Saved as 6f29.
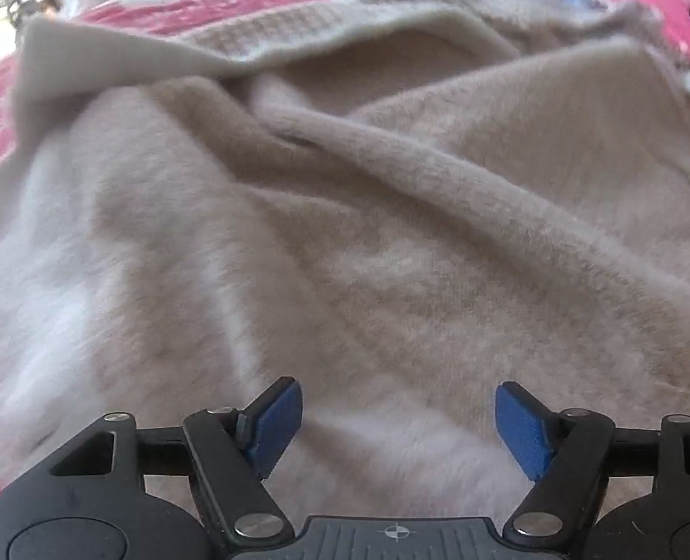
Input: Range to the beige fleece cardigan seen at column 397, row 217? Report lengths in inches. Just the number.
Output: 9.4
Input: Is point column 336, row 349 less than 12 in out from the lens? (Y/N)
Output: Y
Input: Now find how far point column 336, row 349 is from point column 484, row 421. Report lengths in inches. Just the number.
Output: 2.6
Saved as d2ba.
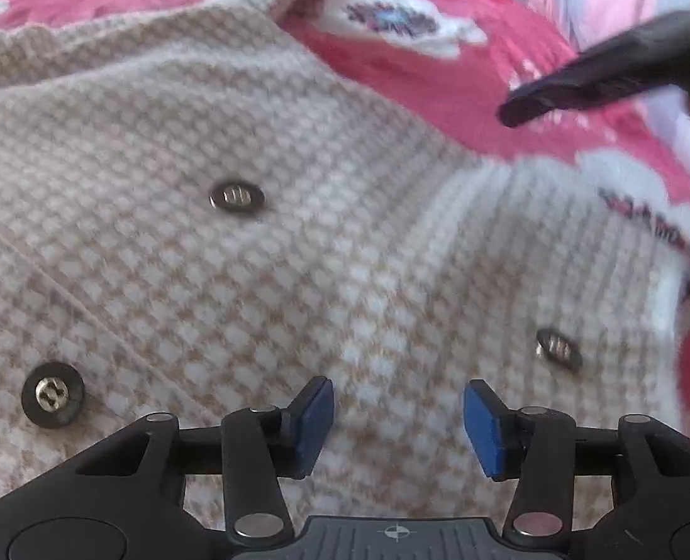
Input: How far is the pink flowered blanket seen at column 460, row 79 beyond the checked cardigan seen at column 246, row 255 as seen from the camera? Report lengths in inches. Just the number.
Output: 8.3
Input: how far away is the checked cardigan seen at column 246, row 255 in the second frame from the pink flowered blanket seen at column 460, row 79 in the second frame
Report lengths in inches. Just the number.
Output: 12.4
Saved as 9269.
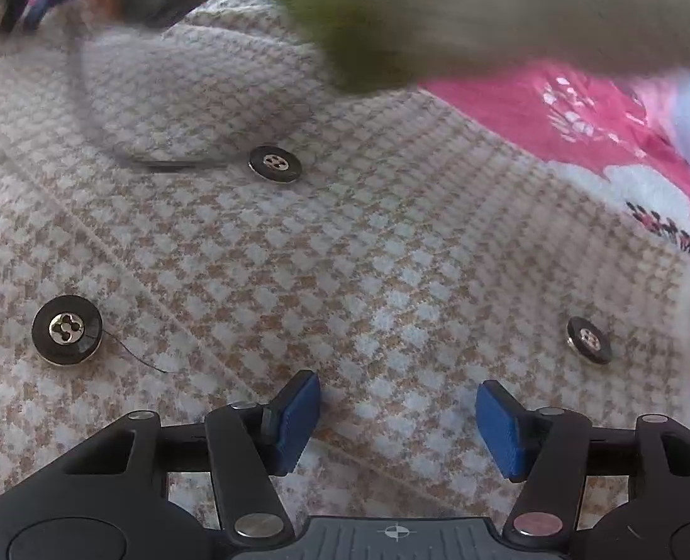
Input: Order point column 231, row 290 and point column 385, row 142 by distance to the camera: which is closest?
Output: point column 231, row 290
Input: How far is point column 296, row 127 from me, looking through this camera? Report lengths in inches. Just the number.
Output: 9.6
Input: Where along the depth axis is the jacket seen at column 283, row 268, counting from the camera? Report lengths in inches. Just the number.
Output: 7.2
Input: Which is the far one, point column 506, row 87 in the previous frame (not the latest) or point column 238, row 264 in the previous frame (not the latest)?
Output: point column 506, row 87 in the previous frame (not the latest)
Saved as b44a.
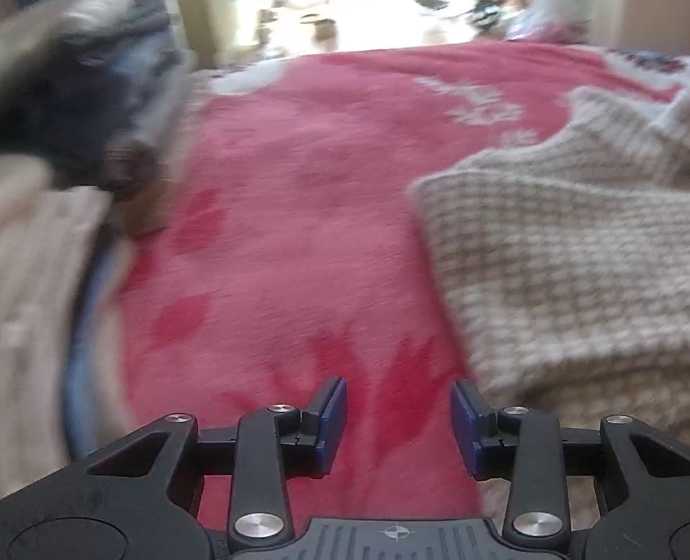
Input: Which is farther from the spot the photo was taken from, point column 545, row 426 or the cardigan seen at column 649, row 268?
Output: cardigan seen at column 649, row 268
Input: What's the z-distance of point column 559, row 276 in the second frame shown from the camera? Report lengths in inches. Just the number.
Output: 9.3
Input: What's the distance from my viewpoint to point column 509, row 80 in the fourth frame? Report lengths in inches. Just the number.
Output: 18.0
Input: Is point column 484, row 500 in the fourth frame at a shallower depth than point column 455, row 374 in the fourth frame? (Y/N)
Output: Y
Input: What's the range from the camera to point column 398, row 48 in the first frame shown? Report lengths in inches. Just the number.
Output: 13.7
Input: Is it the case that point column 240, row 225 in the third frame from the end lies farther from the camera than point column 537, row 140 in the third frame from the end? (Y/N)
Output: N
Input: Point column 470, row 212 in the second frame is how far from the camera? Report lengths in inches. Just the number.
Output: 9.8
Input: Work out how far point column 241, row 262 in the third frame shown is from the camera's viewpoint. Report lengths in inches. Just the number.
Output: 7.1
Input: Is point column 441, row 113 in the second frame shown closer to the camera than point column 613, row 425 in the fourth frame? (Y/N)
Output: N
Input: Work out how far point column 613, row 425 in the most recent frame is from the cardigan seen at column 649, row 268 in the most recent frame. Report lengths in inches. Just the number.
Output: 8.6
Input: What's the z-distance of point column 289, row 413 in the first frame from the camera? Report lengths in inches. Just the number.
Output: 4.6
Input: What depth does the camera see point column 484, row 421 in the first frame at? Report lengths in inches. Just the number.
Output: 6.8
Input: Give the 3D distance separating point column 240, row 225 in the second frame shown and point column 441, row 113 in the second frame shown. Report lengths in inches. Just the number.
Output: 8.7
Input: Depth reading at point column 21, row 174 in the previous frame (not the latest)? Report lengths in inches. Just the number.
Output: 7.0
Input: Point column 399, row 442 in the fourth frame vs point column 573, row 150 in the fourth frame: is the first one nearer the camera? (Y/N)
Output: Y
